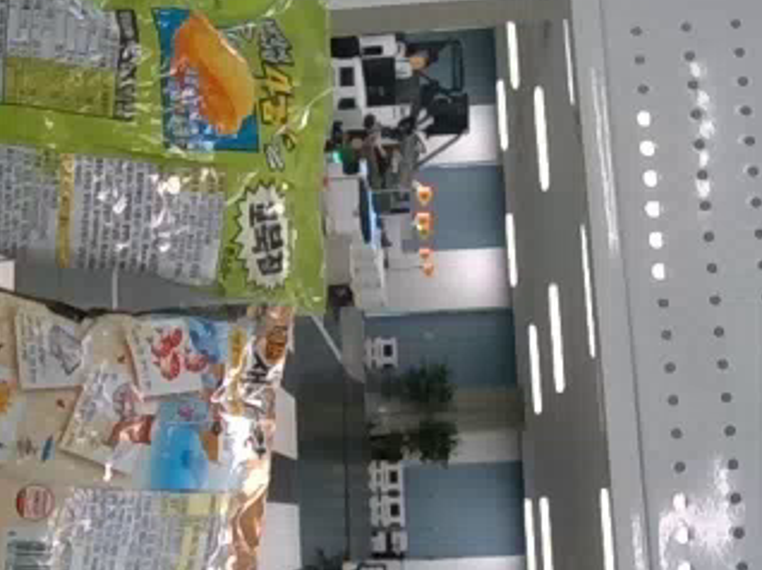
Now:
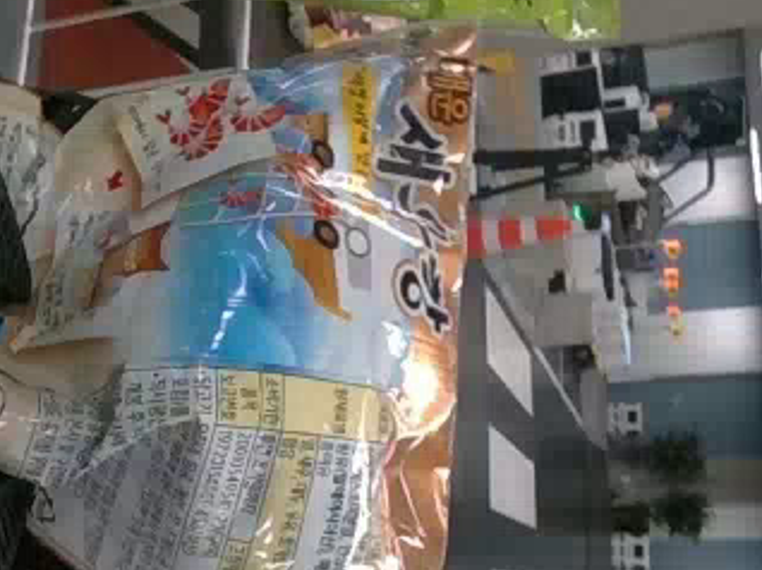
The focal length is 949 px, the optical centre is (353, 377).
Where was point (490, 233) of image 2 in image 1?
hidden
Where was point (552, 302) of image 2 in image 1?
hidden
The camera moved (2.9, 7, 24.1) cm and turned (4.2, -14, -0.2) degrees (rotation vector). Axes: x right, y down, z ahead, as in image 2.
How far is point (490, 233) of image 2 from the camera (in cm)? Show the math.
Same point in image 1: hidden, so can't triangulate
Depth ≈ 386.5 cm
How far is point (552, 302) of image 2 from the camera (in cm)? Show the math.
Same point in image 1: hidden, so can't triangulate
Depth ≈ 665.3 cm
